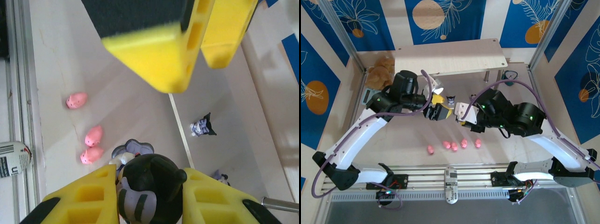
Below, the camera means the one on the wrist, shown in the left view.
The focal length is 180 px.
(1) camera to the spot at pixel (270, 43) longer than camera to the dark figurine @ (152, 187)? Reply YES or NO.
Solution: YES
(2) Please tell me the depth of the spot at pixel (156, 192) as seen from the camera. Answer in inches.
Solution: approximately 2.9 in
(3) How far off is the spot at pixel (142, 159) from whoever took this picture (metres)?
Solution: approximately 0.083 m
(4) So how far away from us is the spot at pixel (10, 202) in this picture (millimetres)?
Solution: approximately 333 mm
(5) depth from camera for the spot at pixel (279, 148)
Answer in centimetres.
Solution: approximately 63.7 cm
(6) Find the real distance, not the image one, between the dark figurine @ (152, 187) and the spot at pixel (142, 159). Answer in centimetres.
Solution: approximately 1.3 cm
